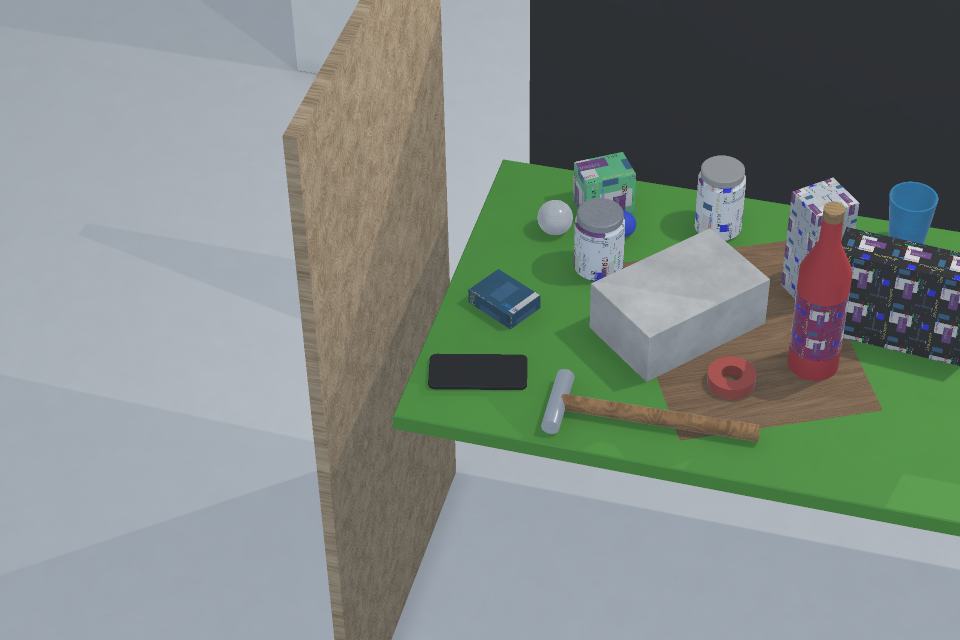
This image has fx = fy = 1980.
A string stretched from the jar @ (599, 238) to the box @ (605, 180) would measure 0.16 m.
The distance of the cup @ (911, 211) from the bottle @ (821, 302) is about 0.32 m.
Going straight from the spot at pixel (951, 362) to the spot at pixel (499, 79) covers 2.15 m.
